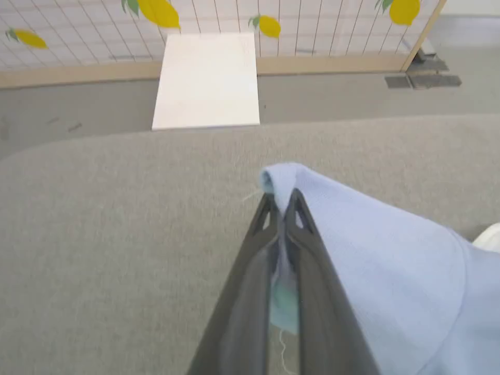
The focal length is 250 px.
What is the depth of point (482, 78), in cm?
80.9
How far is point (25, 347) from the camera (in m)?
0.17
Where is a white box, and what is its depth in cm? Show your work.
Location: (207, 78)
Edges: (158, 82), (257, 77)
Apparent size = sqrt((257 - 158)**2 + (82 - 77)**2) = 99 px
True size ~ 22.5 cm
Depth = focal length * true size / apparent size = 250 * 22.5 / 99 = 56.8 cm
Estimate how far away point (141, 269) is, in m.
0.20
